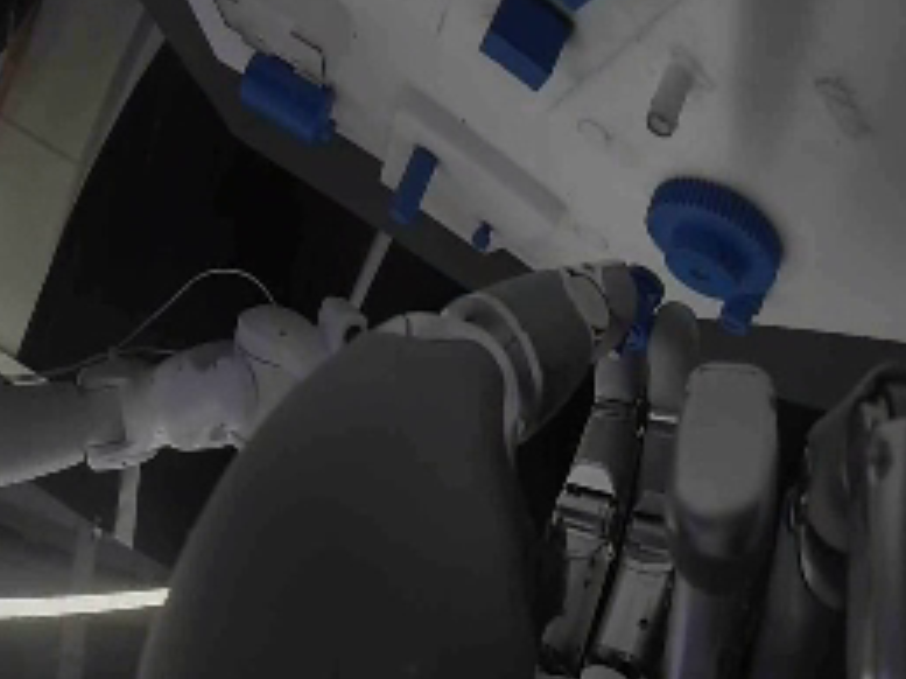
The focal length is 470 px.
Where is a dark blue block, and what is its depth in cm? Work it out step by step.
Position in the image: (529, 33)
Edges: (499, 13), (557, 58)
Size in the image = sqrt((557 - 499)^2 + (58 - 13)^2) = 73 px
Physical size ≈ 1.9 cm
Depth = focal length * physical size / size in the image = 470 * 1.9 / 73 = 12.2 cm
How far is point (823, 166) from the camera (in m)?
0.094
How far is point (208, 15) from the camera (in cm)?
24.6
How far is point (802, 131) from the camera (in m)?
0.090
